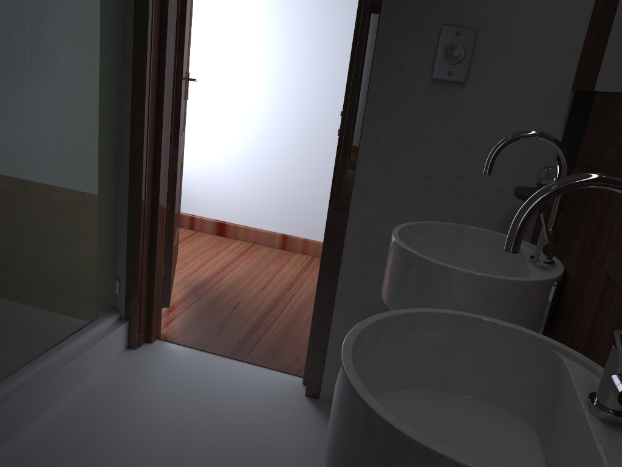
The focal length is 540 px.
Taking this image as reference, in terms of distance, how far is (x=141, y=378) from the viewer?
2.10 metres

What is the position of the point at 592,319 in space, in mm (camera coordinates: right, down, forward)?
(526, 160, 1006)

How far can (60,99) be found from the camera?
66.4 inches

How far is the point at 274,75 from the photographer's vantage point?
3.43 metres

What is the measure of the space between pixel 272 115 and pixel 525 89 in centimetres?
209

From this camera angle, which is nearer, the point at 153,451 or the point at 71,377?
the point at 153,451

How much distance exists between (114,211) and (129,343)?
579 mm

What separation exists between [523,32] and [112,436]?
1813 millimetres

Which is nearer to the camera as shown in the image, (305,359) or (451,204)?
(451,204)

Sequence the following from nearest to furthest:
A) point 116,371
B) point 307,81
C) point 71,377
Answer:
1. point 71,377
2. point 116,371
3. point 307,81

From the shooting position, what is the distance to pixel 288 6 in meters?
3.30

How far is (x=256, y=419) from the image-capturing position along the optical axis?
1.95m

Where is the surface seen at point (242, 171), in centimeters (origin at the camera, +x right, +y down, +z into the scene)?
(-47, -42, 366)

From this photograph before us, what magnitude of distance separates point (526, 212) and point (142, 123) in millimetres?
1646

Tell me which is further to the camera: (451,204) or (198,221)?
(198,221)

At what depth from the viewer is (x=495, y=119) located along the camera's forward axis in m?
1.69

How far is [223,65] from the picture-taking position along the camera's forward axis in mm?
3498

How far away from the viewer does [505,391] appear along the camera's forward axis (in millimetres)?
941

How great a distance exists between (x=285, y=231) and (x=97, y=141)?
74.7 inches

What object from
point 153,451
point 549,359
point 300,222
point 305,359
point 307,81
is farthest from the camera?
point 300,222

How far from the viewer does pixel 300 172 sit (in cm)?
355

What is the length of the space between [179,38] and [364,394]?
177 centimetres

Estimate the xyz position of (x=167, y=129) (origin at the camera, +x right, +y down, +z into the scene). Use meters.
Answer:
(-0.56, -0.41, 2.11)
